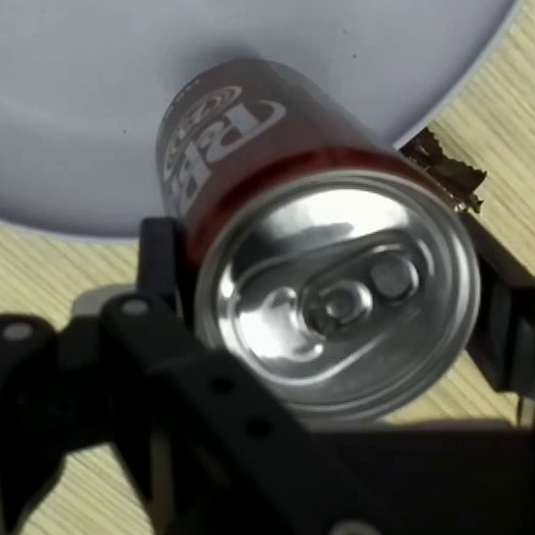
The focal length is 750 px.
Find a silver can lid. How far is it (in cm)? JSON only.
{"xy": [339, 270], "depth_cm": 14.3}
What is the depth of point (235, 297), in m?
0.143
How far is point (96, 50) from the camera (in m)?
0.247
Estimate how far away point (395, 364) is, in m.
0.145
